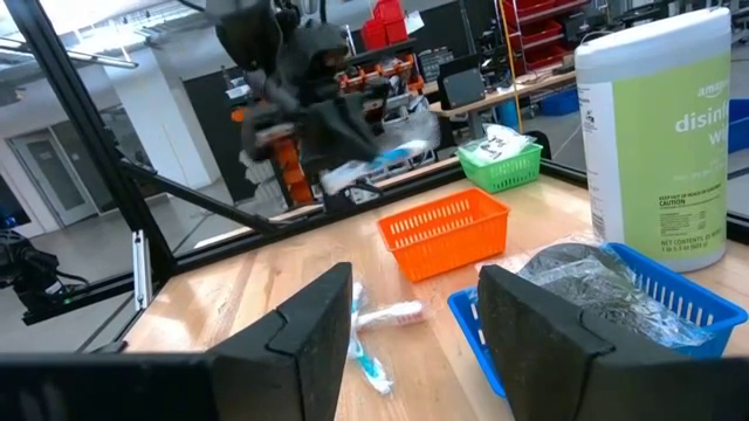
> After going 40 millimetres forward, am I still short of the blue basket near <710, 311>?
yes
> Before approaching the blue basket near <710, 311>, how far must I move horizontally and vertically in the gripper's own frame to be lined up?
right: 0.195 metres, down: 0.082 metres
